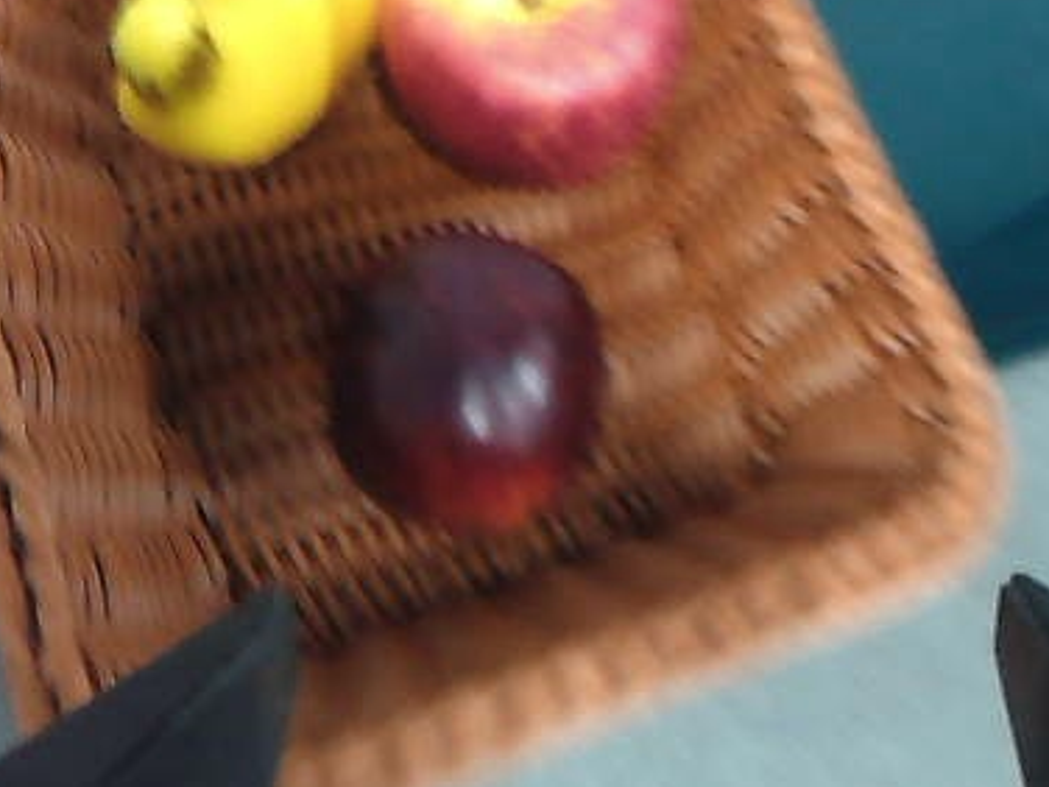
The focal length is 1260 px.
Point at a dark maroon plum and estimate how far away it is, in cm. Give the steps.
Pixel: (472, 369)
Opposite edges: (429, 519), (512, 243)
Apparent span = √((512 − 429)² + (519 − 243)²) = 288 px
Physical span ≈ 5.7 cm
Distance from the camera = focal length × physical span ÷ apparent span = 1260 × 5.7 ÷ 288 = 24.9 cm
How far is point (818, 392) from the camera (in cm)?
29.9
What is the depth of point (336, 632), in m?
0.280
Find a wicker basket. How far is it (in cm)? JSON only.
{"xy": [124, 305], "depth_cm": 28.7}
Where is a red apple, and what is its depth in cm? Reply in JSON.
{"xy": [534, 4], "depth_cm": 27.5}
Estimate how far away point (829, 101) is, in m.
0.290
